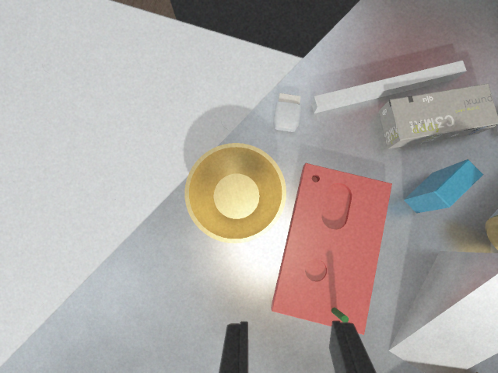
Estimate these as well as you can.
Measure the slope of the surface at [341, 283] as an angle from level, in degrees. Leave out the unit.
0

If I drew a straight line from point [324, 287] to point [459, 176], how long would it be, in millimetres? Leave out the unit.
132

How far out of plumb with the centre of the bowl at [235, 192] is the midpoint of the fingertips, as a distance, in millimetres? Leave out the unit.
68

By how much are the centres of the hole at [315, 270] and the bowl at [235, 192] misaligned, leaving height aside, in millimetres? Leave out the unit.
90

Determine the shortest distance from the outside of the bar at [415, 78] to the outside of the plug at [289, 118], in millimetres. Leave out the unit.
10

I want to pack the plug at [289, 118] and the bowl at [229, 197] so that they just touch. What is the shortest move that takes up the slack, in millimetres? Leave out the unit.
35

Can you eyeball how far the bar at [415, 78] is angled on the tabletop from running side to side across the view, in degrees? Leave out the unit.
14

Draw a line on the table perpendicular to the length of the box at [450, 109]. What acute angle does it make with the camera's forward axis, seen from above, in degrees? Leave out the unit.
10

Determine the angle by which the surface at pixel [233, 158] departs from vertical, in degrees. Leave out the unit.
37

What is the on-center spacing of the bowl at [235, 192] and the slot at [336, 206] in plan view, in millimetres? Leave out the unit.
85

